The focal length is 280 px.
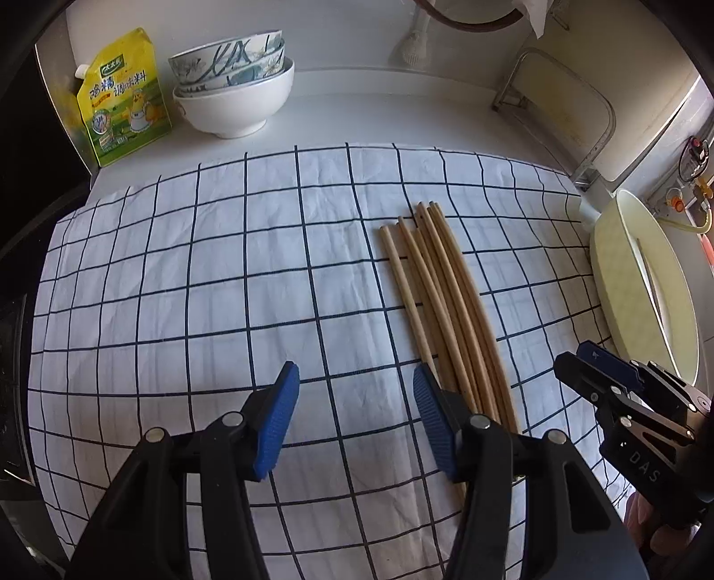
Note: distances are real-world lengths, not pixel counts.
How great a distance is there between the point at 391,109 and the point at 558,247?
279mm

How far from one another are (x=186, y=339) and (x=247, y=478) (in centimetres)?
13.5

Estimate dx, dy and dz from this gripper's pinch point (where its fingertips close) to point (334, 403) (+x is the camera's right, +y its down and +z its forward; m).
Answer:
(-0.013, 0.029, 0.029)

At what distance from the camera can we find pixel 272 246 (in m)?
0.20

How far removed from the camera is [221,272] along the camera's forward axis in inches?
7.22

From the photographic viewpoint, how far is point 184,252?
0.608 ft

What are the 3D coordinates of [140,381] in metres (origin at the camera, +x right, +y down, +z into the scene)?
(-0.154, 0.059, 0.144)

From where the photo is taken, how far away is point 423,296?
0.20 meters

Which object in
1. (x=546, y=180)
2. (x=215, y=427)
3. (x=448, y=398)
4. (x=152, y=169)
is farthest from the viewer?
(x=546, y=180)

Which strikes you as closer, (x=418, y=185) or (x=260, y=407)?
(x=260, y=407)

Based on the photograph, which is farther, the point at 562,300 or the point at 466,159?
the point at 466,159

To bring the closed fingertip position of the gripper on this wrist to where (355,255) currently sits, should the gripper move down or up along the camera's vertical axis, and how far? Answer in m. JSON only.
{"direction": "up", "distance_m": 0.067}

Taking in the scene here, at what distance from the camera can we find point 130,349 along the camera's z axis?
0.494 feet

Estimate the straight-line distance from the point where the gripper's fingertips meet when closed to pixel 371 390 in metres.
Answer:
0.04

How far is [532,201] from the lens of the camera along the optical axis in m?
0.26

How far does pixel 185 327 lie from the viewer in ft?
0.54

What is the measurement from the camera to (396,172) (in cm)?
23.4

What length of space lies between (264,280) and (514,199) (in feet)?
0.90

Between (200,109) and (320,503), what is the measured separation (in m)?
0.33

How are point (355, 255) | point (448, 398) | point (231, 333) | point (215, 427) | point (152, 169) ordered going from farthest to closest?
point (152, 169) → point (355, 255) → point (231, 333) → point (448, 398) → point (215, 427)

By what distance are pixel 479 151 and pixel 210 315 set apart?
359 millimetres

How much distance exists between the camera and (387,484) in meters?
0.14

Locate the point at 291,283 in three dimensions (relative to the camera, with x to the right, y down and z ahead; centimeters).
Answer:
(-4.5, -1.1, 18.7)

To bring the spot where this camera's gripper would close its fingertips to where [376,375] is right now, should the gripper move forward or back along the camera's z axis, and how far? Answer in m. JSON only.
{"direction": "forward", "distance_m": 0.038}

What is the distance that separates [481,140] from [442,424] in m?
0.38

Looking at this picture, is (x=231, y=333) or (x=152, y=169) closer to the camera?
(x=231, y=333)

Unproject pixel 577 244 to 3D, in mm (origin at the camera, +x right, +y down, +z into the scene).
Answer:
(275, -68, 253)
